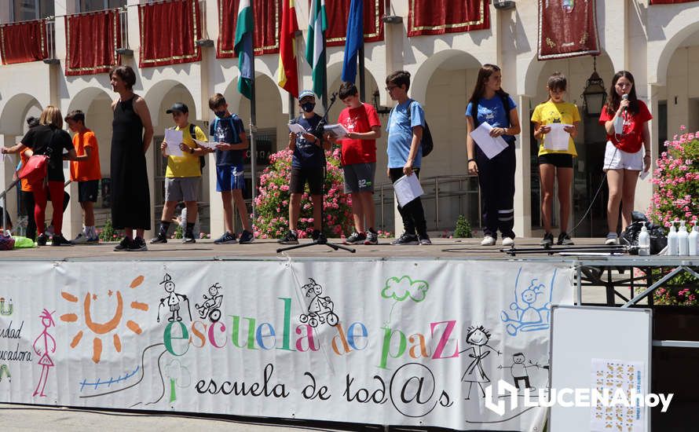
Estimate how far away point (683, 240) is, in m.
5.707
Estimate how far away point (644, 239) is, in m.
6.068
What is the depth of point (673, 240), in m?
5.750
